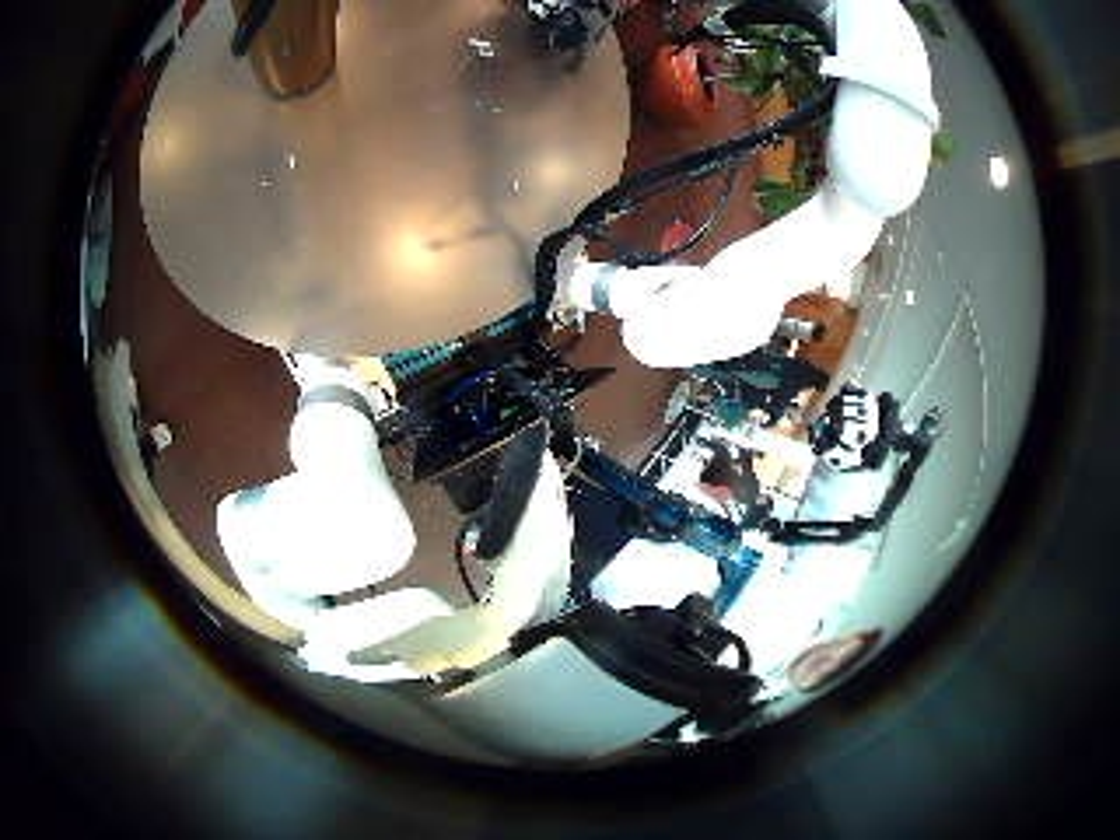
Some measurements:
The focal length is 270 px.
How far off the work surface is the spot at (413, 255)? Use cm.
0.0
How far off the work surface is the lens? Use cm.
35.8
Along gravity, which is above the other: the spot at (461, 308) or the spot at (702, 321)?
spot at (702, 321)
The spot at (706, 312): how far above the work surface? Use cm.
26.4
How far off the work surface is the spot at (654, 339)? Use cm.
20.7
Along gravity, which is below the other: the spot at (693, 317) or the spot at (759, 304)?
spot at (693, 317)
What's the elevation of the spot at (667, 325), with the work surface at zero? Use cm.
22.1
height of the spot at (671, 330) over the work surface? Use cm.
22.7
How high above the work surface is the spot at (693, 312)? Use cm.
24.9
